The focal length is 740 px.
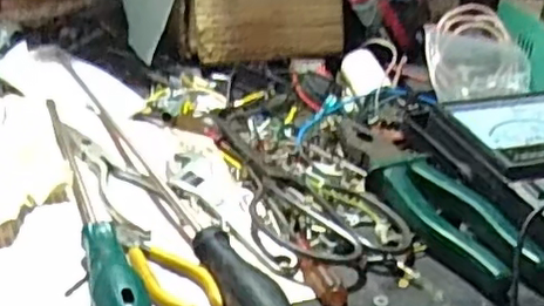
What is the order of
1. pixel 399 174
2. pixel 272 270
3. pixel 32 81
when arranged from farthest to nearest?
pixel 32 81, pixel 399 174, pixel 272 270

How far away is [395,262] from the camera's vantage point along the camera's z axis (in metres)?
0.467

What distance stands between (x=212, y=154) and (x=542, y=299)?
245 millimetres

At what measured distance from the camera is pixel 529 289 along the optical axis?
1.530ft

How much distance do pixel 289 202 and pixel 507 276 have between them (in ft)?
0.475

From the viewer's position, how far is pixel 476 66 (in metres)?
0.669

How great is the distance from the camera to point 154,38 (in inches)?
25.81

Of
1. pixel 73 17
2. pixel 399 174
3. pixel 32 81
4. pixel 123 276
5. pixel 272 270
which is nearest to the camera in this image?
pixel 123 276

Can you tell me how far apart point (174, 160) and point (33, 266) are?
0.148 metres

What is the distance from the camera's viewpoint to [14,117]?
1.856 ft

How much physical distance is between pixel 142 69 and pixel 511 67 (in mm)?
326

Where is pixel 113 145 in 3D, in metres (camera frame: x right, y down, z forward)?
(-0.118, -0.005, 0.545)

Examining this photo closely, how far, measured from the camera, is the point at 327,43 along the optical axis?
0.686 metres

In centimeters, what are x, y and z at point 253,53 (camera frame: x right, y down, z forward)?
(-1.7, -8.8, 66.7)

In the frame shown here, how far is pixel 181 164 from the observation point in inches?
21.24

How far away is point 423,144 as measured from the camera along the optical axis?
1.823 ft

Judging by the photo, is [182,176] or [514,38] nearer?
[182,176]

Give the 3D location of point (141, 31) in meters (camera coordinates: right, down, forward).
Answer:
(-0.121, -0.113, 0.688)

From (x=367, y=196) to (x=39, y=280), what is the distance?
0.232 m

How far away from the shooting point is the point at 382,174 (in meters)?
0.525

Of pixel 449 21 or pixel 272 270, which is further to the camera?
pixel 449 21

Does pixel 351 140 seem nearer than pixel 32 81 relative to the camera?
Yes

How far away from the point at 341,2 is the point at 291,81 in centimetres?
9.2
